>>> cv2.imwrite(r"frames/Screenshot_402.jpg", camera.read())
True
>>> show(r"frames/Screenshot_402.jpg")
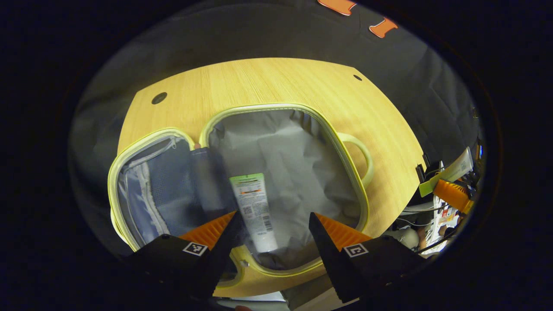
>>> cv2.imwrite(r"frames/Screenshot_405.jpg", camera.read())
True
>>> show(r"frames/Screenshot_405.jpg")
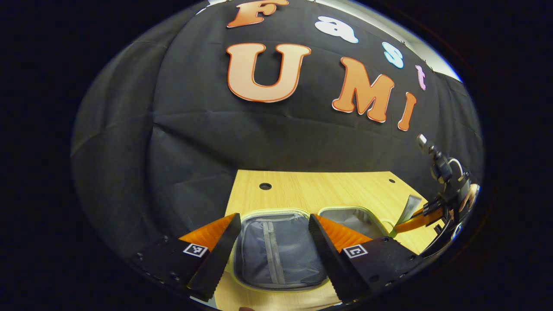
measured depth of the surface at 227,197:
72.0 cm
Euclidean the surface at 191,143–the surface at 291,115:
48.2 cm
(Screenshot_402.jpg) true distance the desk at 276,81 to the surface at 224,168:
33.5 cm
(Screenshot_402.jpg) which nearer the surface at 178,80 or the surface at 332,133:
The surface at 332,133
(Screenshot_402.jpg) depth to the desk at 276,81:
37.3 cm
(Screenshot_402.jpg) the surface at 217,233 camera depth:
9.5 cm
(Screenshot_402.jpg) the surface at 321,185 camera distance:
25.9 cm
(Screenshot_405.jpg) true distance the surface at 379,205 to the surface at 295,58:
83.9 cm
